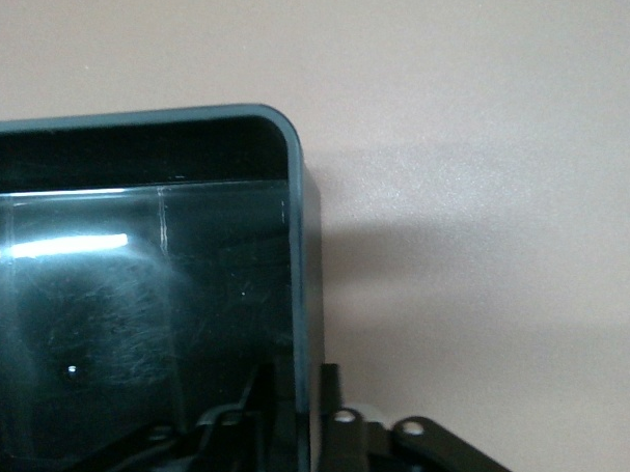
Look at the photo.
[request] Which is nearer in depth, the tray located at x=144, y=301 or the spot at x=155, y=456? Answer "none" if you can't see it.
[reply] spot at x=155, y=456
